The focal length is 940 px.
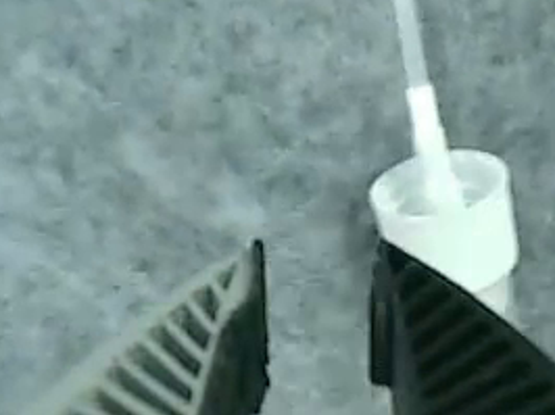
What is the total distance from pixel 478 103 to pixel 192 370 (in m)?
0.101

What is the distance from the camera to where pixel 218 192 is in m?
0.186

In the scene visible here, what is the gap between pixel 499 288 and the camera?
183 mm

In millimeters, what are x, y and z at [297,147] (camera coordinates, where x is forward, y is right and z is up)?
(185, 4, 12)

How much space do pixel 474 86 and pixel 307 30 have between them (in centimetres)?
3.6

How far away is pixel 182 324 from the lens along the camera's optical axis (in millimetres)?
115

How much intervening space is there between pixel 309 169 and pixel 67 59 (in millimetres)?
50

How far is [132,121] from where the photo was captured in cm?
18.2

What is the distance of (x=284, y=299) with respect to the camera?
193mm

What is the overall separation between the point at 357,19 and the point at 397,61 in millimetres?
11

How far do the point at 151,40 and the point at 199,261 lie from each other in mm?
44

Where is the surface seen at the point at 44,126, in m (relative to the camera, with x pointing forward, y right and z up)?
(0.181, -0.043, 0.015)

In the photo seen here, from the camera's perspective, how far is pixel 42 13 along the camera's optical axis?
175 mm

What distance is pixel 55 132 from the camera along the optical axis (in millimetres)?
182

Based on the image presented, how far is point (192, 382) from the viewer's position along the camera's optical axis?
0.346ft

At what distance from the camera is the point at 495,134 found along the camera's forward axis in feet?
0.622

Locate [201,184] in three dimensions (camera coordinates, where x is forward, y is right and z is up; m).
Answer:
(0.186, -0.015, 0.005)

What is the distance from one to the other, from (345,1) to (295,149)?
0.030 meters
